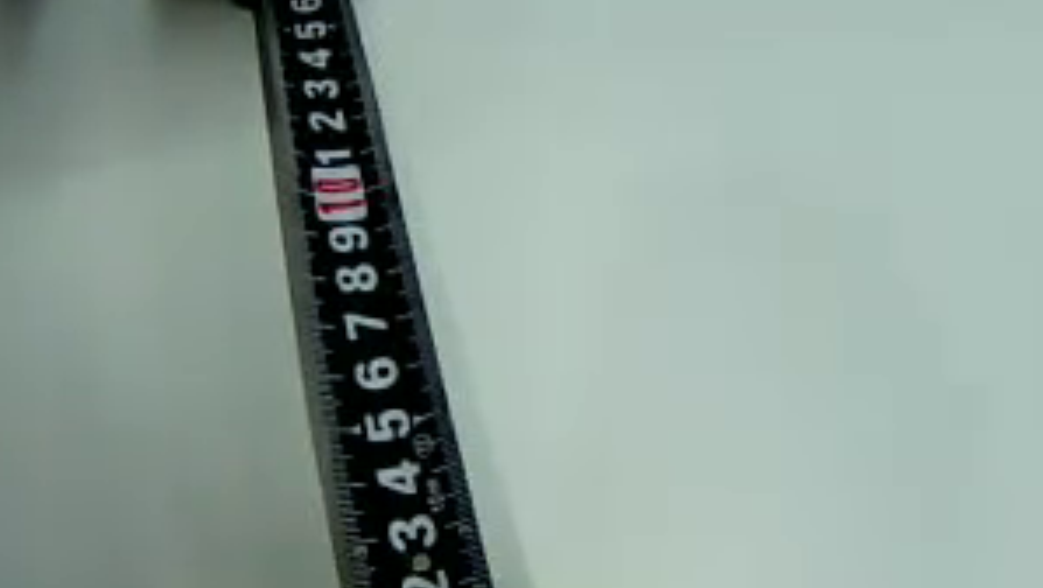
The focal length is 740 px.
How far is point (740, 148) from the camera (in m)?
0.165
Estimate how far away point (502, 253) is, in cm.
15.6
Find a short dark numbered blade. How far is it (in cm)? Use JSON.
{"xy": [400, 509], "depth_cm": 11.7}
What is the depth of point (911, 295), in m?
0.149
